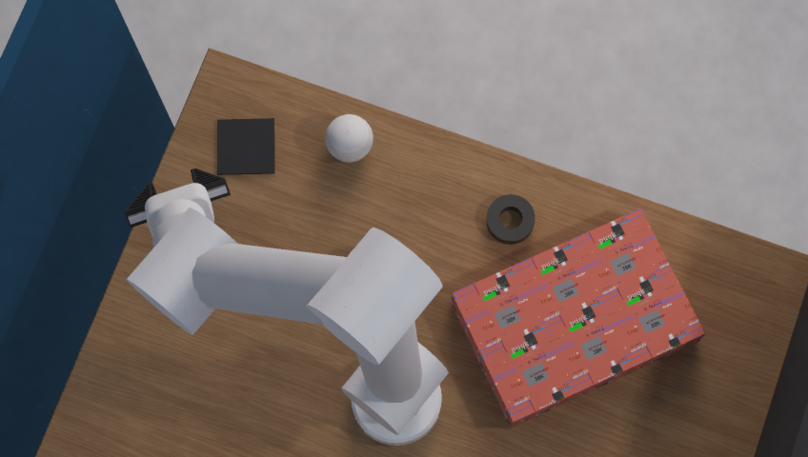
Now find how far the ball at column 349, row 138 is from the box at column 575, row 317. [feet] -> It comes to 1.3 feet.
From the camera, how far is the tile at column 246, row 147 in feet? -> 7.4 feet from the camera.
What is the distance between the camera and point column 260, row 130 in feet? -> The depth is 7.4 feet.
